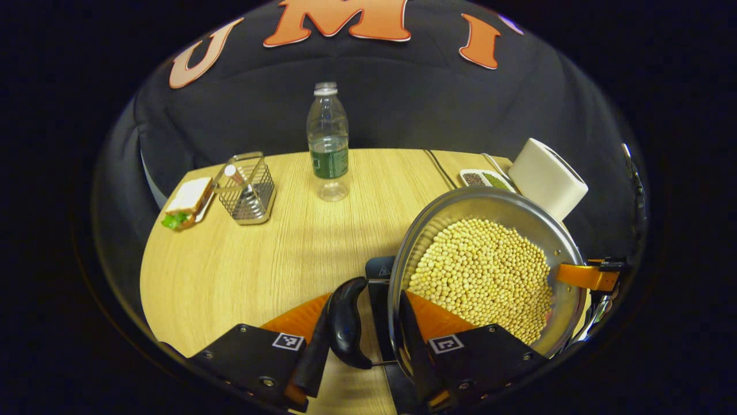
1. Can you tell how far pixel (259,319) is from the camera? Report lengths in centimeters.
17.0
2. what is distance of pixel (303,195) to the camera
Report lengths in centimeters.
34.0
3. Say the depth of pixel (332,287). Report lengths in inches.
8.7
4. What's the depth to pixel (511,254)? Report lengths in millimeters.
181
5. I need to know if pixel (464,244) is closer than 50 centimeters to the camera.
Yep.
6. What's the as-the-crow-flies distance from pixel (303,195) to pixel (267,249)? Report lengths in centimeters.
14.0
